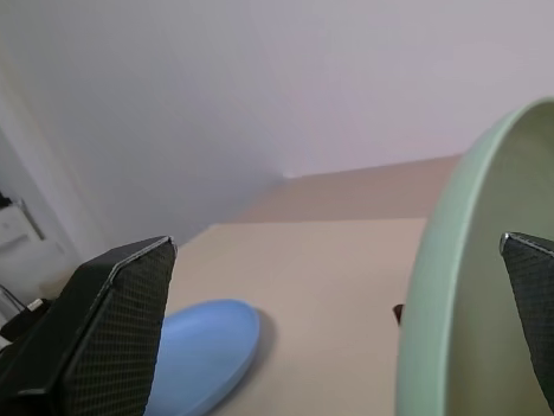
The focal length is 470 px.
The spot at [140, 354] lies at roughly 7.9 cm from the camera.
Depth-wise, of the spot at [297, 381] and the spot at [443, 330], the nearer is the spot at [443, 330].
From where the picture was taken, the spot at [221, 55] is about 91.5 cm away.
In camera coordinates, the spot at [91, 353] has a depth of 6.3 cm.
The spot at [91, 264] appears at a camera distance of 7.6 cm.
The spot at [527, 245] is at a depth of 8.9 cm.
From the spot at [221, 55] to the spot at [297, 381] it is 70.6 cm.
